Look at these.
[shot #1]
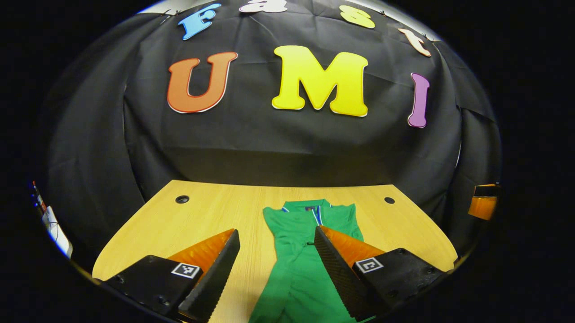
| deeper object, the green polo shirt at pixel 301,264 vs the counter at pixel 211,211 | the counter |
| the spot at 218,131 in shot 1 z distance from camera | 43.8 centimeters |
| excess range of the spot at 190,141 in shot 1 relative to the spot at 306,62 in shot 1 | 9.9 centimeters |
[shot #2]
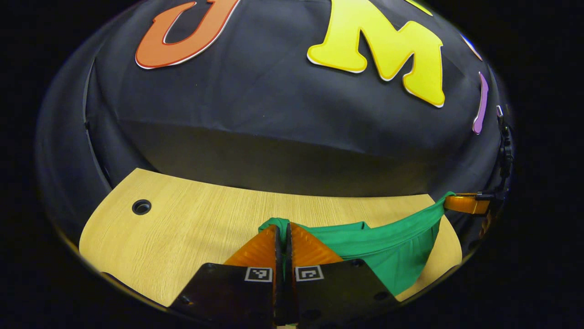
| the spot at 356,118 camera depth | 22.4 centimeters |
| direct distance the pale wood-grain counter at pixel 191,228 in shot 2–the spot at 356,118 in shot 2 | 39.5 centimeters |
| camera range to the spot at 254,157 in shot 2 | 26.4 centimeters |
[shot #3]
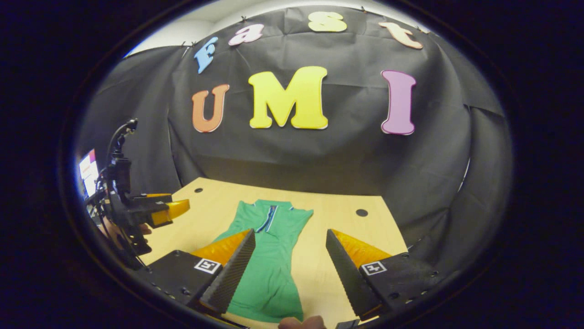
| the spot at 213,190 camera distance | 69.2 centimeters |
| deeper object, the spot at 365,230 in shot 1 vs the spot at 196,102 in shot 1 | the spot at 196,102 in shot 1 |
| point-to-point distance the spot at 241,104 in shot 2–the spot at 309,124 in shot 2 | 11.9 centimeters |
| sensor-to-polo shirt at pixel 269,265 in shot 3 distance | 30.6 centimeters |
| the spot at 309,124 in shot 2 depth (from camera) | 23.2 centimeters |
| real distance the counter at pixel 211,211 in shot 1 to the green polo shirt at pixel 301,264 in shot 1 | 31.2 centimeters |
